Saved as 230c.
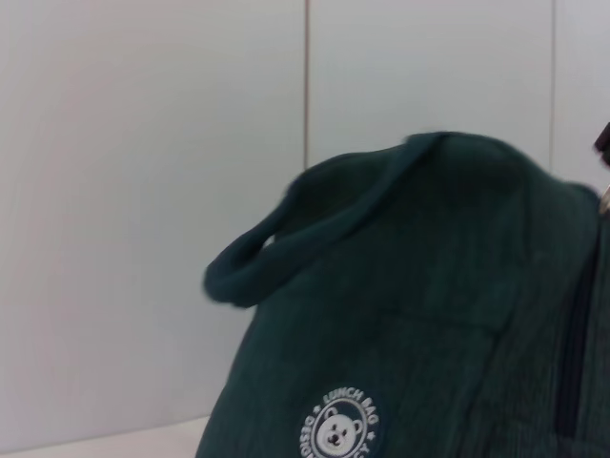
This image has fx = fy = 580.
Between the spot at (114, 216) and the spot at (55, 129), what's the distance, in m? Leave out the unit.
0.078
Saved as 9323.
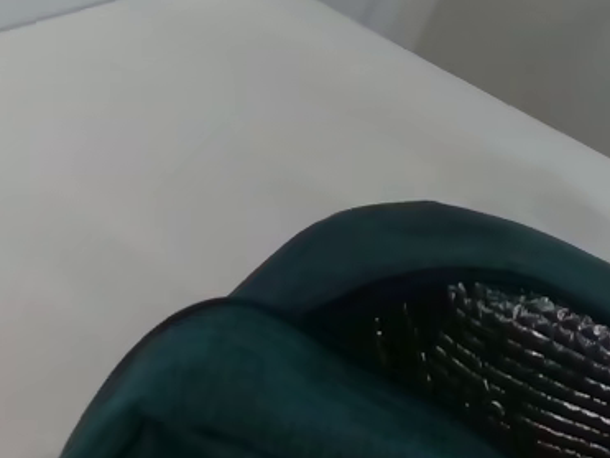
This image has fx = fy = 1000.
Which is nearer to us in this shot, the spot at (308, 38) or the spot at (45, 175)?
spot at (45, 175)
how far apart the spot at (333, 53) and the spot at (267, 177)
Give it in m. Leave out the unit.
0.253
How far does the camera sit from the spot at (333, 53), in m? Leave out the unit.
0.836
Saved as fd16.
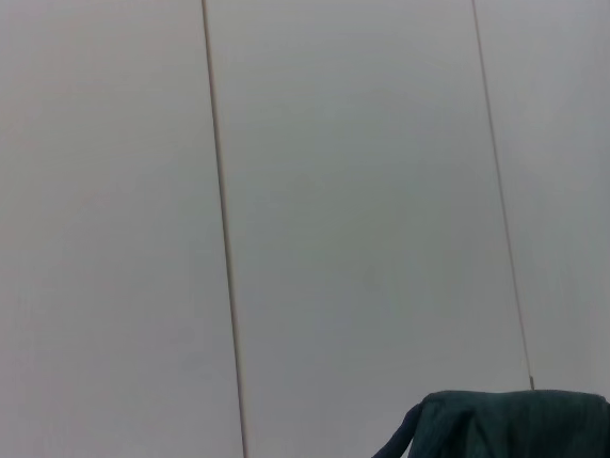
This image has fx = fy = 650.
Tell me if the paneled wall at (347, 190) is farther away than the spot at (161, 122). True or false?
True.
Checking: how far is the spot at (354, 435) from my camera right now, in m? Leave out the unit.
0.549
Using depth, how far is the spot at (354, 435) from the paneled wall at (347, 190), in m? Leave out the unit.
0.215
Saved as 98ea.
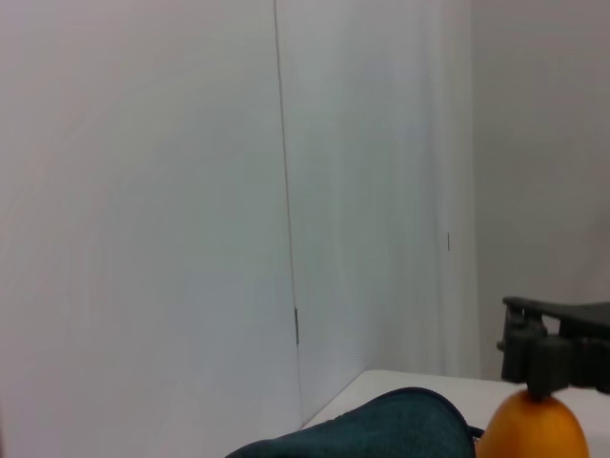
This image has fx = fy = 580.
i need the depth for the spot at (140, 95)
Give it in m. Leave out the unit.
0.458
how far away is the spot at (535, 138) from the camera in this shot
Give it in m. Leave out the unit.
1.669
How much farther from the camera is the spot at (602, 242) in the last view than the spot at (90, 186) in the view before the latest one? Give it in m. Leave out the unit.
1.193
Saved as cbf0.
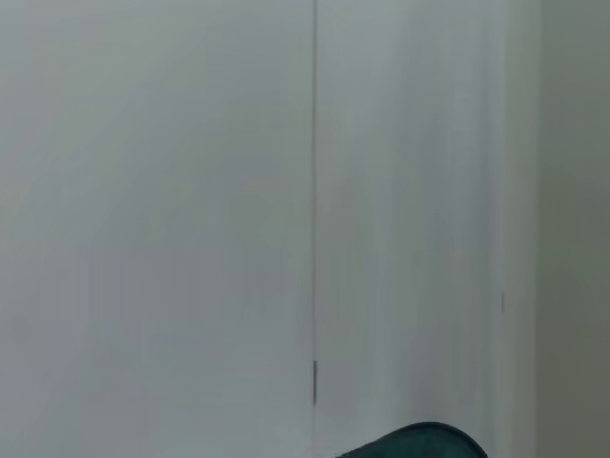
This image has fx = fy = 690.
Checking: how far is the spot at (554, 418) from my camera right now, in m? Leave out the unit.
1.756
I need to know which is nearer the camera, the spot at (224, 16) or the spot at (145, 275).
spot at (145, 275)
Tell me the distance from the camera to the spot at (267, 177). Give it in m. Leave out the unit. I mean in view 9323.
0.615
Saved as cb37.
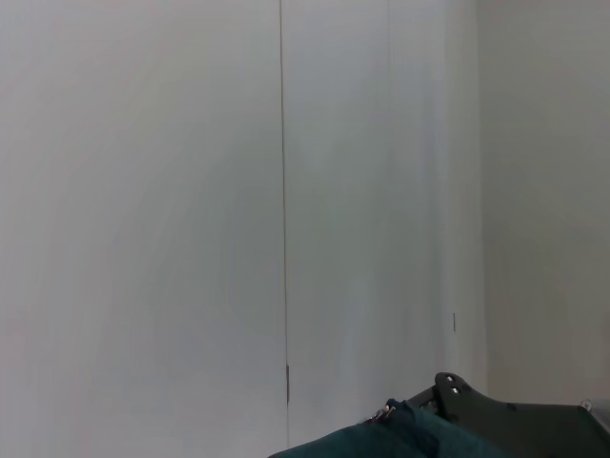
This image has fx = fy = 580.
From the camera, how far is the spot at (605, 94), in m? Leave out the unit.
1.634
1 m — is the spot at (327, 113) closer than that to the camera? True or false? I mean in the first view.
True.
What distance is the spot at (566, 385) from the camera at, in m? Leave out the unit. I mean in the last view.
1.665
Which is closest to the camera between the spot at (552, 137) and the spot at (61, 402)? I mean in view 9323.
spot at (61, 402)
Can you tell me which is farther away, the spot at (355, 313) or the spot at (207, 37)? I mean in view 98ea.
spot at (355, 313)
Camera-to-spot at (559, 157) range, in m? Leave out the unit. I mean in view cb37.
1.684
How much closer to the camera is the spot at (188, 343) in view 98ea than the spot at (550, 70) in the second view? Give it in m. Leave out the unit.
1.325
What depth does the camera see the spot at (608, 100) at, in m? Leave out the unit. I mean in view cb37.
1.630
